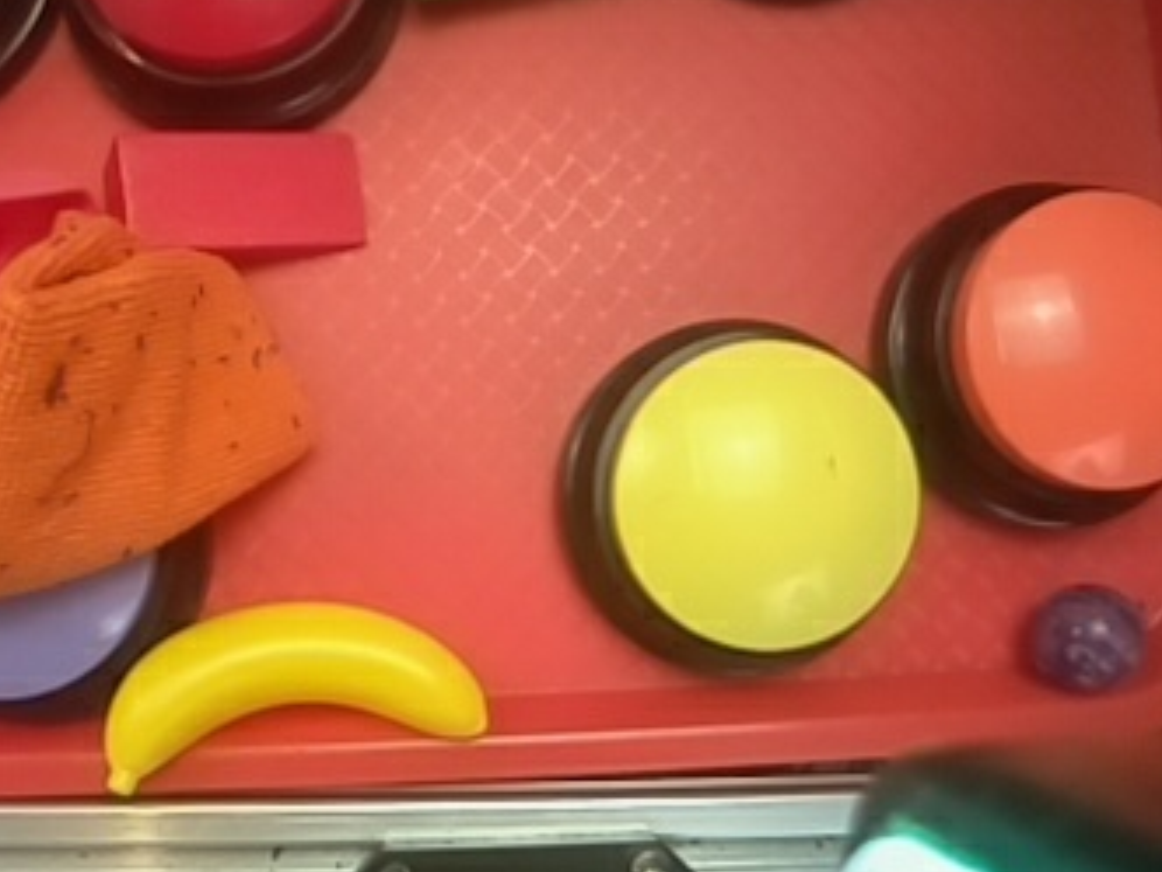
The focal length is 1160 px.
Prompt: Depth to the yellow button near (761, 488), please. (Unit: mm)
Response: around 260 millimeters

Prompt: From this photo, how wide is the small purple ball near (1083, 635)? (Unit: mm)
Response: around 29 millimeters

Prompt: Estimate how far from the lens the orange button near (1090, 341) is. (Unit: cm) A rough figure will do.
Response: around 26 centimeters

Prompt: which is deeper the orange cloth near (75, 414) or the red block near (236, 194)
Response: the red block

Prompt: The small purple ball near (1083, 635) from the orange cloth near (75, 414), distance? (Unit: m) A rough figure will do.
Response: around 0.24 meters

